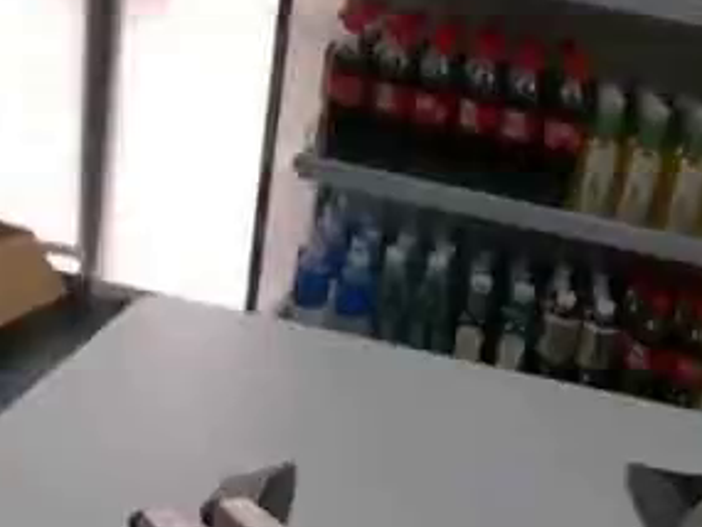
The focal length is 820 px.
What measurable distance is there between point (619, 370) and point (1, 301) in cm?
144.0

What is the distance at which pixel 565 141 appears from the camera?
1.28m

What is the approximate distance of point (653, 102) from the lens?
128.7cm

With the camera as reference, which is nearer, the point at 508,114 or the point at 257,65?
the point at 508,114

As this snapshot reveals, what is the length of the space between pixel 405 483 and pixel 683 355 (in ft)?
3.37

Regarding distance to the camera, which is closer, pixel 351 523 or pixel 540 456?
pixel 351 523

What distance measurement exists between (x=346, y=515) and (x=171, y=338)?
210mm

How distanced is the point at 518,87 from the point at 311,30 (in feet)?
1.31

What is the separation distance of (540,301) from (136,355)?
0.97 meters

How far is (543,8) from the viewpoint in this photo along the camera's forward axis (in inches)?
60.29

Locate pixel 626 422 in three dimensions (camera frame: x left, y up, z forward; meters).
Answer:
(-0.194, -0.112, 0.554)

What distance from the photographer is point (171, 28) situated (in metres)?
2.04

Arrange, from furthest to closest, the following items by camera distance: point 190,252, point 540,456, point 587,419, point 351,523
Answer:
point 190,252
point 587,419
point 540,456
point 351,523

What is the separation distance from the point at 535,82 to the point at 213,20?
1.01 meters

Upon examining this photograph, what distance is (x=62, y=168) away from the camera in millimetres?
2223

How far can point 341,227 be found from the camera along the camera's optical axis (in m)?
1.54

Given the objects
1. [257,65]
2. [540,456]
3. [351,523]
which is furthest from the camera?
[257,65]

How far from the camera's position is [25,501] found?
400 millimetres

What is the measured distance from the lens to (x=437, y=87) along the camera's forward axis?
130.1 centimetres

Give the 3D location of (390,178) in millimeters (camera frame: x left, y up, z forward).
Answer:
(-67, 137, 1322)

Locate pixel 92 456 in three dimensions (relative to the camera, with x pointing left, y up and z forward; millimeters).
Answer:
(136, -102, 439)

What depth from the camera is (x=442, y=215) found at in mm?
1572

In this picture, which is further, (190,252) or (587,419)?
(190,252)
